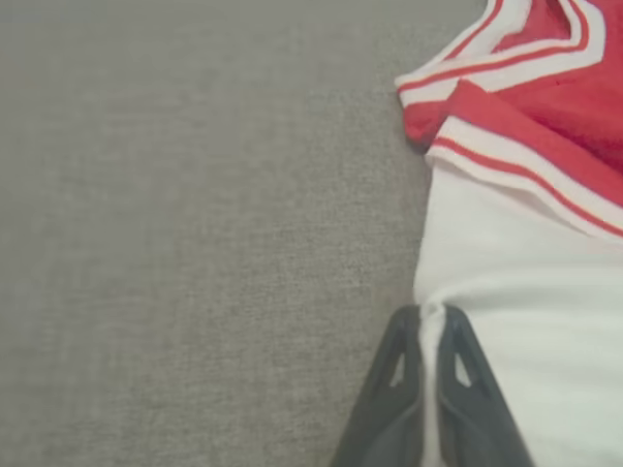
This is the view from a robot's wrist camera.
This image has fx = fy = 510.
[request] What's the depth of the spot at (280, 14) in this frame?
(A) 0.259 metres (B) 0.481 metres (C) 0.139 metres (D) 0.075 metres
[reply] A
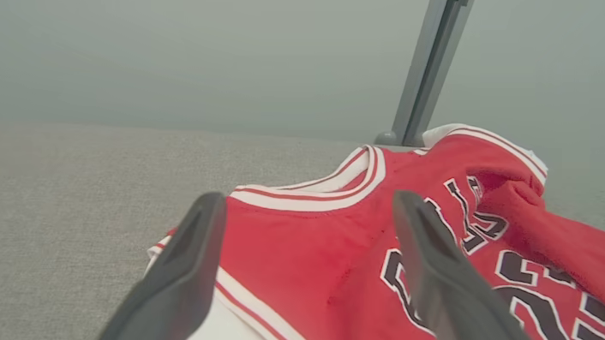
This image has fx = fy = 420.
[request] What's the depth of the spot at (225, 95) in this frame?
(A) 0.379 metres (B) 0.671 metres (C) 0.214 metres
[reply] B
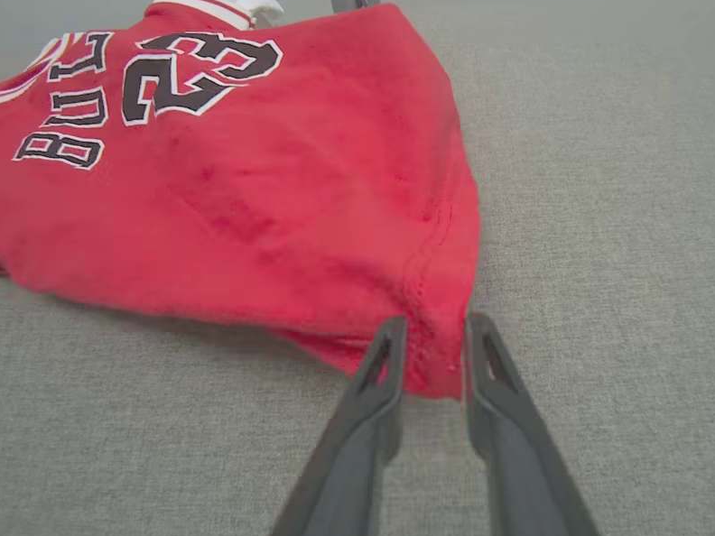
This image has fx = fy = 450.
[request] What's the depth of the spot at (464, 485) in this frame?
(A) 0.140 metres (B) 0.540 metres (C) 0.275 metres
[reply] A
